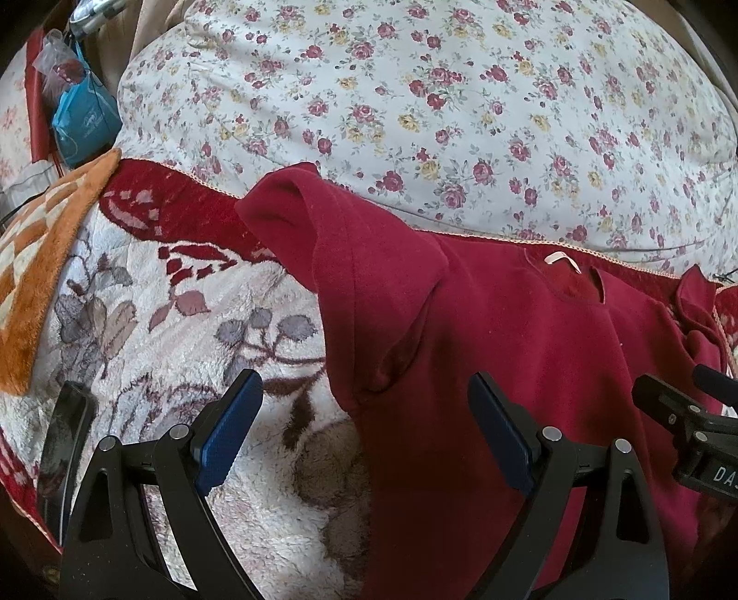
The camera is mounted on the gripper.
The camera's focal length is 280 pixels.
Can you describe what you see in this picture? My black gripper fingers, with another black gripper partly visible at the right, are over a dark red long-sleeved top spread on a plush cream and red blanket, with rose-patterned fabric behind it and a blue bag at the upper left.
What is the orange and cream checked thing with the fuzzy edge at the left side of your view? A plush cushion or folded blanket
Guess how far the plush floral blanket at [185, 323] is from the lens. 0.209 m, roughly.
